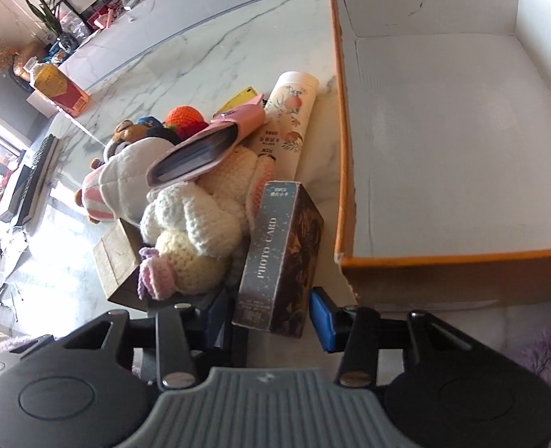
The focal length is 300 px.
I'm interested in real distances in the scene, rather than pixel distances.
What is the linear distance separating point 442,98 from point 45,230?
0.573 metres

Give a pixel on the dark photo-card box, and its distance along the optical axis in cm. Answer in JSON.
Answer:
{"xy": [279, 256], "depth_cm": 15.1}

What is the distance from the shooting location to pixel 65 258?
0.333 metres

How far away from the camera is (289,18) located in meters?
0.374

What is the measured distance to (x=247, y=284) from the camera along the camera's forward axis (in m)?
0.142

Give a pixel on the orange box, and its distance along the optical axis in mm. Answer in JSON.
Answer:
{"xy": [454, 132], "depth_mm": 208}

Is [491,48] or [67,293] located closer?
[491,48]

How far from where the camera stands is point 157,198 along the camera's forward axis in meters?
0.182

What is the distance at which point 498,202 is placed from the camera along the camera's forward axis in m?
0.174

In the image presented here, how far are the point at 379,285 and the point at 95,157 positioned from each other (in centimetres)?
46.2

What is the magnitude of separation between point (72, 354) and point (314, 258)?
16.0cm

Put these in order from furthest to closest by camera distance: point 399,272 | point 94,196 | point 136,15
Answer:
point 136,15 > point 94,196 > point 399,272

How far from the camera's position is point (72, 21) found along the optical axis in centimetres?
137.8

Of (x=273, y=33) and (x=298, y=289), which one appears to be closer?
(x=298, y=289)

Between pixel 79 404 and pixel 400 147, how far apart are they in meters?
0.246

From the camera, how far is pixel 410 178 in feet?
0.681

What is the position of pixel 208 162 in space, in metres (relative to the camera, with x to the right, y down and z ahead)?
(-0.043, -0.040, 0.189)

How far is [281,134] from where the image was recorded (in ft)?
0.804

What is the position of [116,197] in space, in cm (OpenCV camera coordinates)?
(-13.1, -2.2, 22.2)
